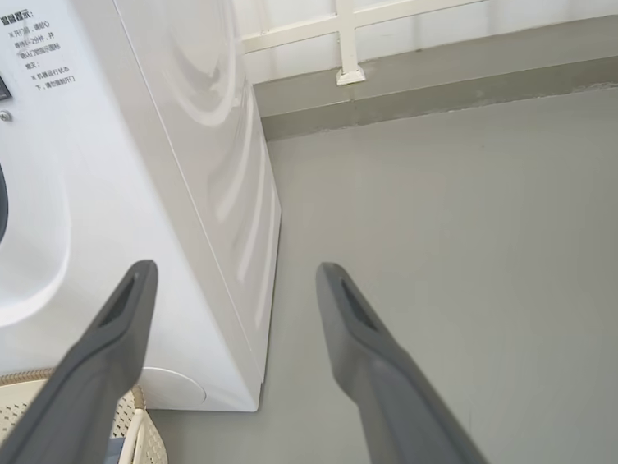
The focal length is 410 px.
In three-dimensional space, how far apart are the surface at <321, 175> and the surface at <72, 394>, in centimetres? 83.3 centimetres
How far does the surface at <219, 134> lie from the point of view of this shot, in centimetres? 43.4 centimetres
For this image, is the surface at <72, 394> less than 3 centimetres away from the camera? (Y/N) N
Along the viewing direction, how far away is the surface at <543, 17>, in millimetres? 1069 millimetres
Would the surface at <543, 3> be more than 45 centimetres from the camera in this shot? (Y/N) Y
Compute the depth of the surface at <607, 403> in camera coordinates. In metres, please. 0.485 metres
